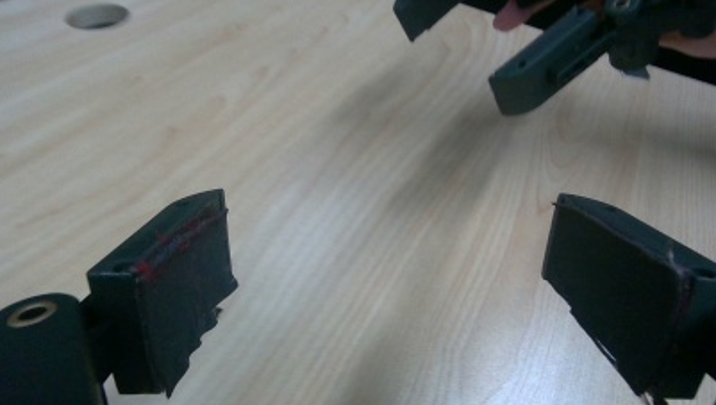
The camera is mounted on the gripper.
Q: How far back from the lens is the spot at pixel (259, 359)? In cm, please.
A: 16.3 cm
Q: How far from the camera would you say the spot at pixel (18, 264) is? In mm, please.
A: 179 mm
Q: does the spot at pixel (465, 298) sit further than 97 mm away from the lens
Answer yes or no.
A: Yes
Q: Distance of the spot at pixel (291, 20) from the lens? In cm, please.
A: 35.7 cm
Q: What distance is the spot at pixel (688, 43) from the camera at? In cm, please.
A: 22.3 cm
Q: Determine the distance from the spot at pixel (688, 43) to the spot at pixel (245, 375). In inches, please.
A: 11.6 in
